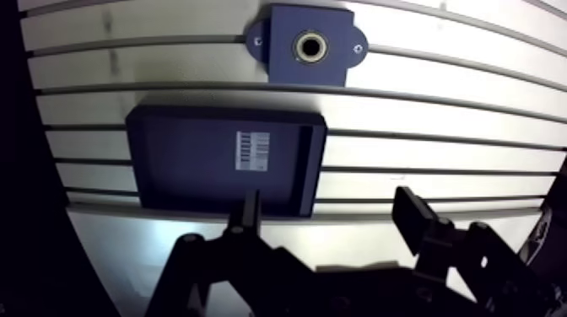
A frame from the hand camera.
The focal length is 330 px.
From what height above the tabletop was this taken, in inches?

12.4 inches

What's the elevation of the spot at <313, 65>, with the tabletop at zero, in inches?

1.0 inches

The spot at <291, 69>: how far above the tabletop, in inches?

1.0 inches

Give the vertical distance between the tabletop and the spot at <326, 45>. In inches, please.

1.0 inches

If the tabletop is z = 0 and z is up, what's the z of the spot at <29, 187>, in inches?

2.1 inches

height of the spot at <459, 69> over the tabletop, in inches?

0.0 inches

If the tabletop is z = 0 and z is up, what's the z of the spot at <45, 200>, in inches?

1.5 inches

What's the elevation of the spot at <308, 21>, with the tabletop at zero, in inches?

0.9 inches

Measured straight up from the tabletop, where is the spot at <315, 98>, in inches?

0.0 inches

